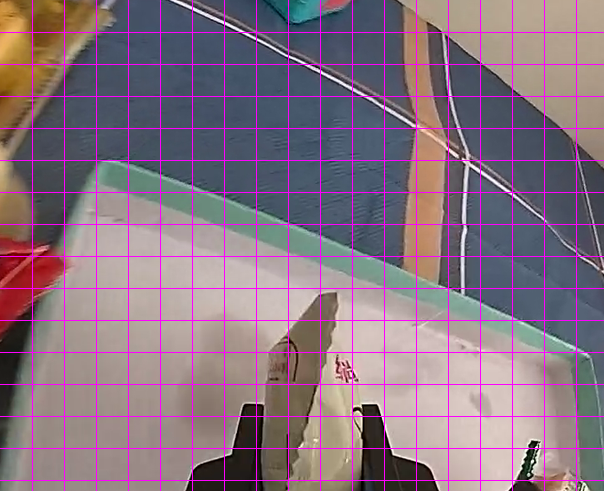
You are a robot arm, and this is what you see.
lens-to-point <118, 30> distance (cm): 23.5
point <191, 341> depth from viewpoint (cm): 18.7
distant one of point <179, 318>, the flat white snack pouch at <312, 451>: point <179, 318>
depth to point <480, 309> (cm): 25.2
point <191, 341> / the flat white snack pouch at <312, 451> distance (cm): 10.8
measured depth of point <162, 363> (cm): 17.7
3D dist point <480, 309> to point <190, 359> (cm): 15.1
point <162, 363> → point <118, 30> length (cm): 17.0
